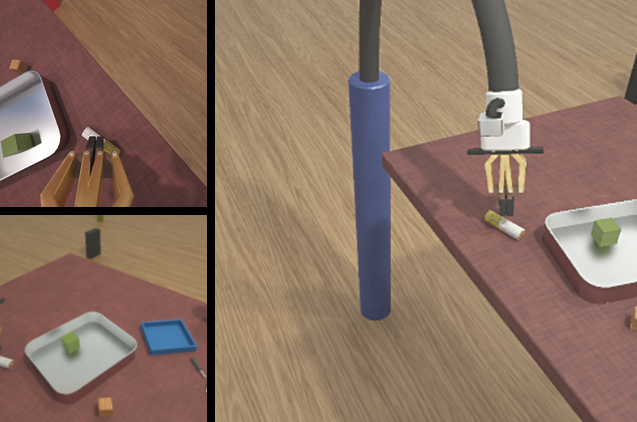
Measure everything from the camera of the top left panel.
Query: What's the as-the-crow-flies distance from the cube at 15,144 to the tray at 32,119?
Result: About 5.2 cm, straight-line.
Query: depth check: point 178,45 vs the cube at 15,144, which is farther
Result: Point 178,45 sits farther back.
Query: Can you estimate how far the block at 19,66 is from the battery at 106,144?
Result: Roughly 24.0 cm in a straight line.
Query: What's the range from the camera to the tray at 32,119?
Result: I'd estimate 20.5 cm.
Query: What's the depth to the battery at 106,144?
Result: I'd estimate 15.8 cm.
